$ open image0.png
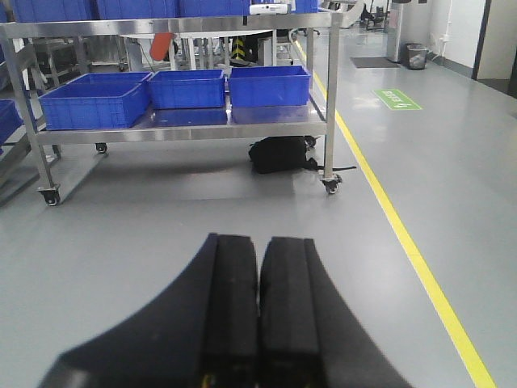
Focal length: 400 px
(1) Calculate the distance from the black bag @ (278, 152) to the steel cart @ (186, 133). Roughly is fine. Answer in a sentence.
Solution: It comes to 0.6 m.
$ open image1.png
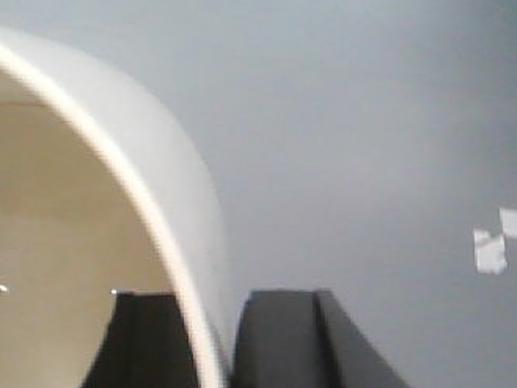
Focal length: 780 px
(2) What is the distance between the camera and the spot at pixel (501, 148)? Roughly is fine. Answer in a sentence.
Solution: I'd estimate 1.4 m.
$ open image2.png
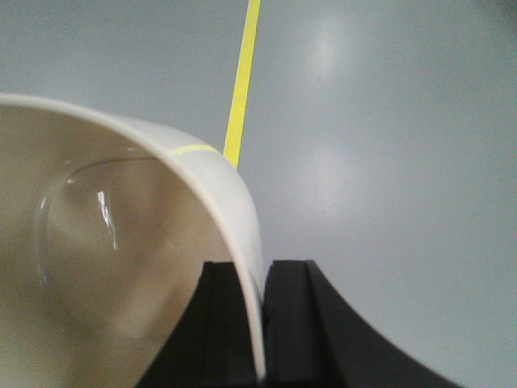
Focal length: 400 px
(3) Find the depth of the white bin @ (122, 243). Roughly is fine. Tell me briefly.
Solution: 0.2 m, roughly.
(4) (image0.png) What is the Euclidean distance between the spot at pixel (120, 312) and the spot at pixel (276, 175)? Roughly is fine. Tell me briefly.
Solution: ~1.2 m
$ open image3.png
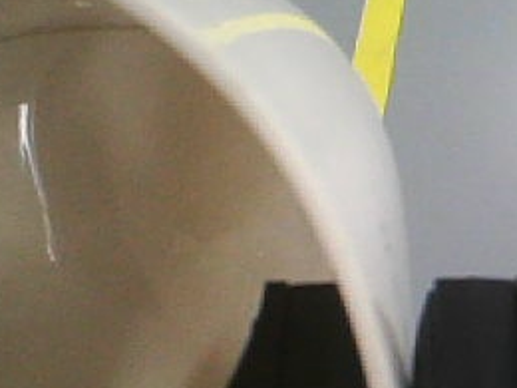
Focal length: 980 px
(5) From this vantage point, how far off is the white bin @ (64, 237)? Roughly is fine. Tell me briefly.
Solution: 0.2 m or so.
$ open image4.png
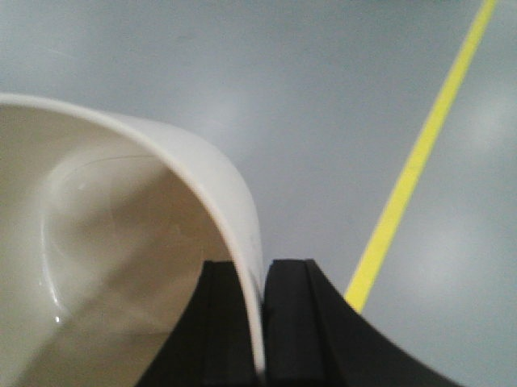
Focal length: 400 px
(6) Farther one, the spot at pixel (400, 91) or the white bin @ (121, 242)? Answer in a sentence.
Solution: It would be the spot at pixel (400, 91).
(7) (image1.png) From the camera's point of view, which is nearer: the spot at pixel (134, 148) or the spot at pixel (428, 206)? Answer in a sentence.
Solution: The spot at pixel (134, 148) is nearer.
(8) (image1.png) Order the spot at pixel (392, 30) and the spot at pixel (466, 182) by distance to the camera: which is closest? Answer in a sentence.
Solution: It looks like the spot at pixel (466, 182) is nearer.
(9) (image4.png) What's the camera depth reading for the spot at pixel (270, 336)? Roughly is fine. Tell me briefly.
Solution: Maybe 0.1 m.
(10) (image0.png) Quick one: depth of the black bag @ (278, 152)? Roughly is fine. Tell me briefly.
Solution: Roughly 2.2 m.
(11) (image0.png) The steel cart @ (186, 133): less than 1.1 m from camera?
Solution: No
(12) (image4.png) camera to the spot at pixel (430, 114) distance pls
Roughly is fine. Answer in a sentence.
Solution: The camera is 1.6 m from the spot at pixel (430, 114).
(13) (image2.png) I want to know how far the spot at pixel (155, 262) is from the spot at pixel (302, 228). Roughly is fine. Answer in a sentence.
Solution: It comes to 1.0 m.
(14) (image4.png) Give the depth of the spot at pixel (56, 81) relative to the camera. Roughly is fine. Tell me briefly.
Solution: About 1.6 m from the camera.
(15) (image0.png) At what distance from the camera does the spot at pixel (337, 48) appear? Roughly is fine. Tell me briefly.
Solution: Roughly 1.7 m from the viewpoint.
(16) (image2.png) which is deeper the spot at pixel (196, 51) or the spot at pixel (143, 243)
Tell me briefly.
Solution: Looks like the spot at pixel (196, 51).
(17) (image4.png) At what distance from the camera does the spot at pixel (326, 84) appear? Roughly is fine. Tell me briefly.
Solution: About 1.7 m.
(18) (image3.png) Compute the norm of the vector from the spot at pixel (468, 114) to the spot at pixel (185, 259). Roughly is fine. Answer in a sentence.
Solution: That's roughly 1.1 m.
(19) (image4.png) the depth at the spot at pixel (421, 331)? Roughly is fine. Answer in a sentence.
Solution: The depth is 1.1 m.
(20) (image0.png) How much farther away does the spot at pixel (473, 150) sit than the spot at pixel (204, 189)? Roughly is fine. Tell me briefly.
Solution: By about 0.4 m.
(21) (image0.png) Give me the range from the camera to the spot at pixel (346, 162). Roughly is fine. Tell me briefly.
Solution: Maybe 2.4 m.
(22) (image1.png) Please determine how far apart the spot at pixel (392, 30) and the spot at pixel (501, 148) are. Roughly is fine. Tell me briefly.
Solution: Roughly 0.3 m.
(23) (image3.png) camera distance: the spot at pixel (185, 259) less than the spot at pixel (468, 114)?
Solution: Yes
